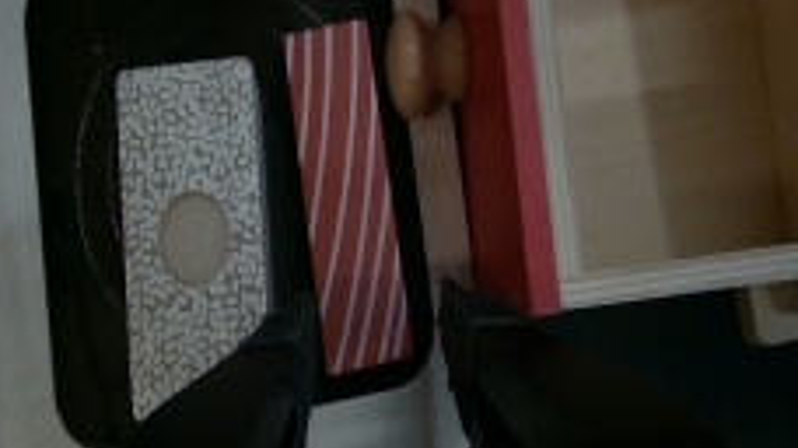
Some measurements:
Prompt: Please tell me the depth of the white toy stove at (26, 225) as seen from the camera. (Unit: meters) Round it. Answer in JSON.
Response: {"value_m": 0.17}

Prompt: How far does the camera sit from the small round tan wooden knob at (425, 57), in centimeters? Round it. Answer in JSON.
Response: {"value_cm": 16}

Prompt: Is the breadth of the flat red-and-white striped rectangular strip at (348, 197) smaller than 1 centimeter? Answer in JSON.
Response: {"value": false}

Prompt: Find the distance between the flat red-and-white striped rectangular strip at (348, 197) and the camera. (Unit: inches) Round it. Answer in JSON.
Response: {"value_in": 6}

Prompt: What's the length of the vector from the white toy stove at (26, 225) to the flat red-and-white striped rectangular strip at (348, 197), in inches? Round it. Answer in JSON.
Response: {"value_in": 4}

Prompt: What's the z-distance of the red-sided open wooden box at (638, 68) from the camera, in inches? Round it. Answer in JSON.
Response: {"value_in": 8}

